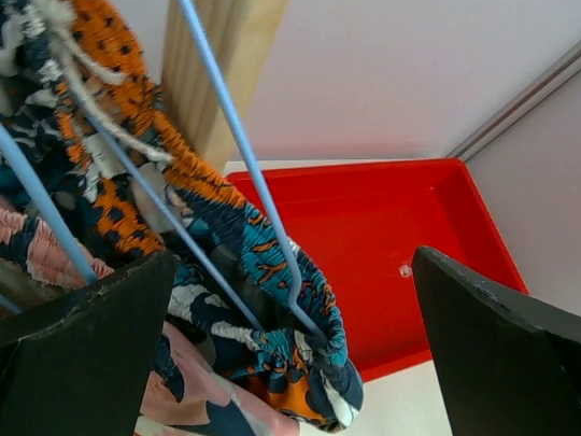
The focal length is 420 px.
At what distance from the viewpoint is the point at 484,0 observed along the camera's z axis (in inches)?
18.64

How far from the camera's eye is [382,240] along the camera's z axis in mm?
679

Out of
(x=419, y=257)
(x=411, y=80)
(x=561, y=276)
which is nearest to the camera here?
(x=419, y=257)

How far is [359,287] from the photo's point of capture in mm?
627

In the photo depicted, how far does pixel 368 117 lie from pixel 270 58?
0.727 ft

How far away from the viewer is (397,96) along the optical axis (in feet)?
2.012

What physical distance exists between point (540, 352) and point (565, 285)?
28.64 inches

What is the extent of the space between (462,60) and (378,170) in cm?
19.8

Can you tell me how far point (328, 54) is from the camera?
0.497 meters

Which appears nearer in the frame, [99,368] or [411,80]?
[99,368]

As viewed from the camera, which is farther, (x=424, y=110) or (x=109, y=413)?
(x=424, y=110)

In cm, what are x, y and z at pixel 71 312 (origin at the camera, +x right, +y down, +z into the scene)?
(-4.6, 2.0, 8.8)

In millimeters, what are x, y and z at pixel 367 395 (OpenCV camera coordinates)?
(103, 236, 561)

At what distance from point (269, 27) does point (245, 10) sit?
0.40 inches

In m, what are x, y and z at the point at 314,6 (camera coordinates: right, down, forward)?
(0.025, -0.221, 0.428)

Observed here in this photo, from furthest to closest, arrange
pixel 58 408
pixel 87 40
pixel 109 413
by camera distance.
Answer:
pixel 87 40, pixel 109 413, pixel 58 408

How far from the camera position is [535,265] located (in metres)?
0.716

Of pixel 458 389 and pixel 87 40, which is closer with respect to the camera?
pixel 458 389

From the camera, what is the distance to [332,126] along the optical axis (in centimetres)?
64.5

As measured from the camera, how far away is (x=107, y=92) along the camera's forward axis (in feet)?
0.585

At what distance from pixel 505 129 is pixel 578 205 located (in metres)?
0.184

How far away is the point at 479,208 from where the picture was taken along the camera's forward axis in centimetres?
69.4
